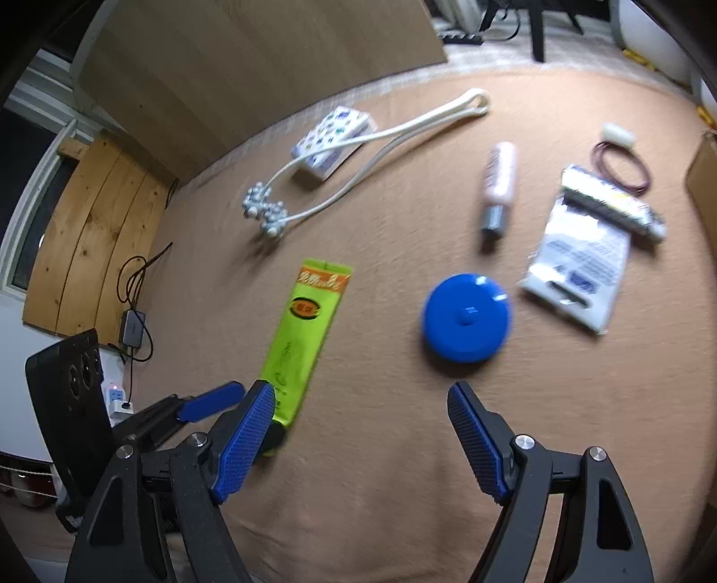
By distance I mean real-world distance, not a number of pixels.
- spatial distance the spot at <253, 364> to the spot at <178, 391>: 16 cm
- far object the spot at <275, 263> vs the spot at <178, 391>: The spot at <178, 391>
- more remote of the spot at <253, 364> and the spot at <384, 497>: The spot at <253, 364>
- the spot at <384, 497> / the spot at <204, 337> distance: 25 cm
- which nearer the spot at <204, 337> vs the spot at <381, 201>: The spot at <381, 201>
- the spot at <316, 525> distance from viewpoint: 16 cm
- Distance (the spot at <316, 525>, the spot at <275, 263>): 23 cm
